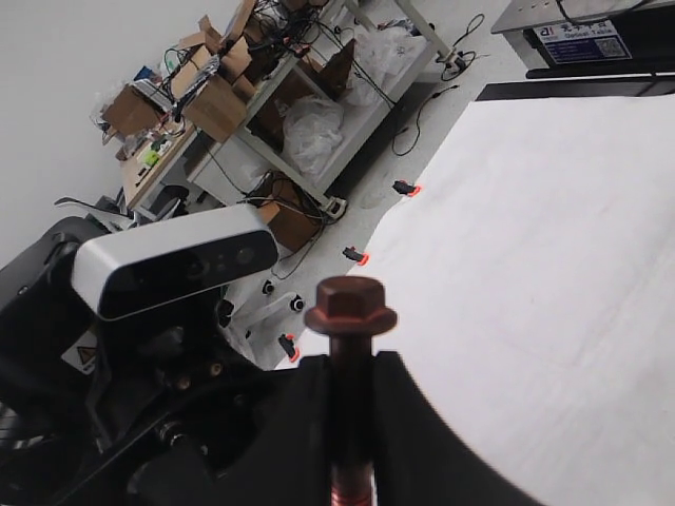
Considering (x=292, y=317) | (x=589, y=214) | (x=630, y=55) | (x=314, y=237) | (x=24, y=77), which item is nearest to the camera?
(x=589, y=214)

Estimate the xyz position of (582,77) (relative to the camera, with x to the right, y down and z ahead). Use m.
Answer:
(0.294, -0.185, 0.634)

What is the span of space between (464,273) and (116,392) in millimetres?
446

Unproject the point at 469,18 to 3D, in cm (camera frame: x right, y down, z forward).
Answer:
(66.0, -109.3, 268.3)

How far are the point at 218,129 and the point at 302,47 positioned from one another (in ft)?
1.64

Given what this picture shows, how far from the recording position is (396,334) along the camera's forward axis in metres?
0.60

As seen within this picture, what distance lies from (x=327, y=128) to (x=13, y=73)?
79.51 inches

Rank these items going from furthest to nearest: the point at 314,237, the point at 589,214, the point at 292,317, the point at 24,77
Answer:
the point at 24,77 > the point at 314,237 > the point at 292,317 > the point at 589,214

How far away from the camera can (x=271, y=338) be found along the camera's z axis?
2284mm

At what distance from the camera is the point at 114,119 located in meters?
3.33

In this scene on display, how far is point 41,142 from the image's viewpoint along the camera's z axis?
3.24 meters

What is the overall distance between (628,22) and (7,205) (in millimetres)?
3597

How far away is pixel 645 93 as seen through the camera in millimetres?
538

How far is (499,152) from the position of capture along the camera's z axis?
0.66m

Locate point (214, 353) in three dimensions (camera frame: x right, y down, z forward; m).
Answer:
(-0.046, 0.045, 0.185)

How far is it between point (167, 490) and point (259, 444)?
70 millimetres

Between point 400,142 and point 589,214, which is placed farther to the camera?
point 400,142

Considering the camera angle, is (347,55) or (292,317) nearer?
(292,317)

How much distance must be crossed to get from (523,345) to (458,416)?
8.8 centimetres

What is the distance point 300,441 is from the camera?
0.08 meters

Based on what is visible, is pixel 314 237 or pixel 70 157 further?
pixel 70 157

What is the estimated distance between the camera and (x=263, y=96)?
2189 millimetres

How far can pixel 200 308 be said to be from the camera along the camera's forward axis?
0.611ft
